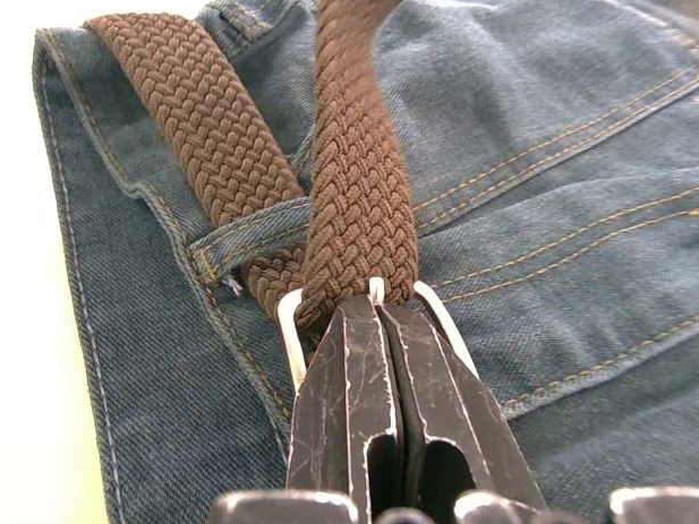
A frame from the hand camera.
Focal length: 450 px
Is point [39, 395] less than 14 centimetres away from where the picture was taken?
yes
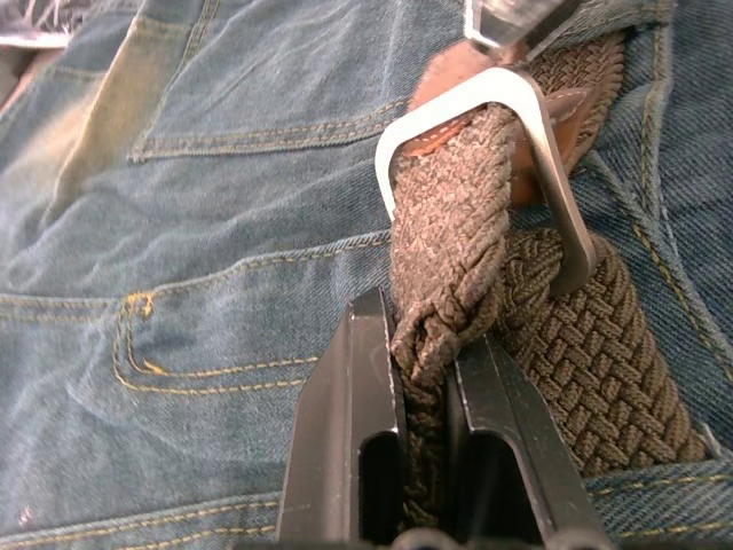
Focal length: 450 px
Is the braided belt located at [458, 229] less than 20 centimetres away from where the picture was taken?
yes
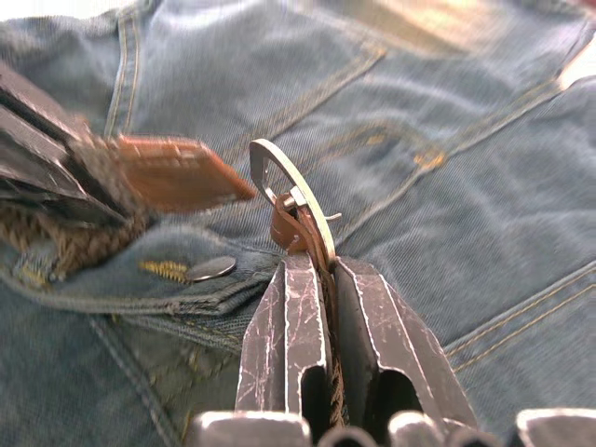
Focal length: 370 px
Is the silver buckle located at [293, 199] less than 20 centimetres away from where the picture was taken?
yes
